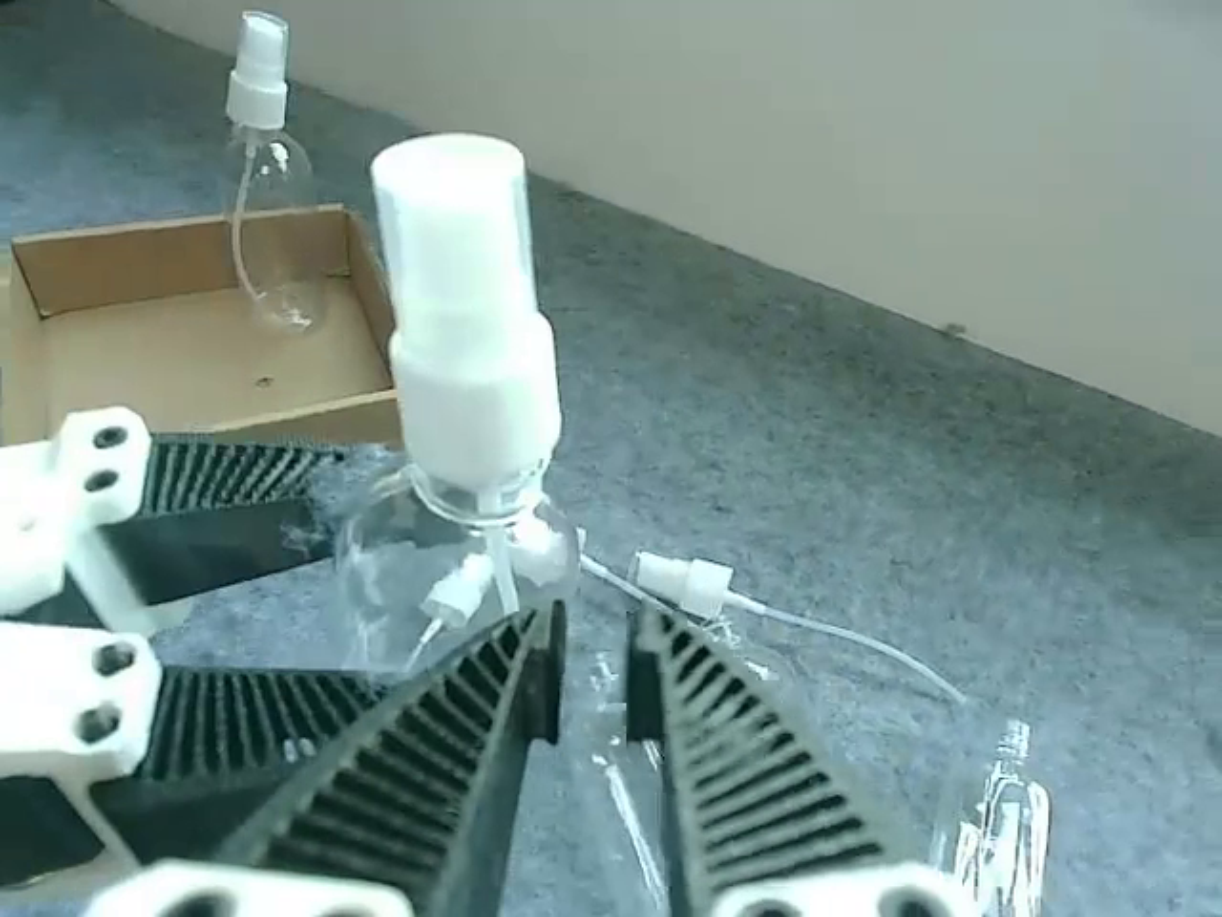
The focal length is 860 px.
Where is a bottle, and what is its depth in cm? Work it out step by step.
Location: (270, 176)
Edges: (225, 178), (310, 167)
Apparent size = √((310 − 225)² + (178 − 167)²) = 86 px
Actual size ≈ 3.7 cm
Distance from the camera = focal length × actual size ÷ apparent size = 860 × 3.7 ÷ 86 = 37.0 cm
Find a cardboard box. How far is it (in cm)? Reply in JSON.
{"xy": [128, 316], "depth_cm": 42.5}
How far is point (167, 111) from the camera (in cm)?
56.0
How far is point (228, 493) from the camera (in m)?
0.151
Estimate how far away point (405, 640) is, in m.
0.143
